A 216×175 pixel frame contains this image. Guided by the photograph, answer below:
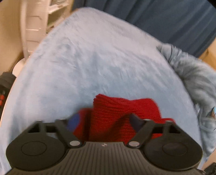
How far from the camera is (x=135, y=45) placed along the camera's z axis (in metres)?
0.61

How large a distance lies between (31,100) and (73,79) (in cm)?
12.8

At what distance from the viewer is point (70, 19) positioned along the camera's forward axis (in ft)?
1.58

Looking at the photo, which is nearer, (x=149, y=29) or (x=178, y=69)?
(x=178, y=69)

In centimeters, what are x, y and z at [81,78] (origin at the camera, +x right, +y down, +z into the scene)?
(-6.8, -3.2, 28.2)

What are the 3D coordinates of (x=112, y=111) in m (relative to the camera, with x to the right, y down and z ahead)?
(0.011, 0.034, 0.163)

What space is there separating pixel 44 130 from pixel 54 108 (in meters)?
0.15

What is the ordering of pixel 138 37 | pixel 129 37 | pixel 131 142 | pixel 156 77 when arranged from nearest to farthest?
1. pixel 131 142
2. pixel 156 77
3. pixel 129 37
4. pixel 138 37

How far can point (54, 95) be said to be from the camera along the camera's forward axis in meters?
0.22

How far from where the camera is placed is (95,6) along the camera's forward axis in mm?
781

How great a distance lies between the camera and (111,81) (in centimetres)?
33.1

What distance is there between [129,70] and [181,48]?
134.8 cm

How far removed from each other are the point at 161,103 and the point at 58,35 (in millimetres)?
528

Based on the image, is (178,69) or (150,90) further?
(178,69)

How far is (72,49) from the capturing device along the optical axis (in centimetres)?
33.1

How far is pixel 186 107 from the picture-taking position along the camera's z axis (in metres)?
0.49

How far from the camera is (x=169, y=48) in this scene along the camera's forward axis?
746mm
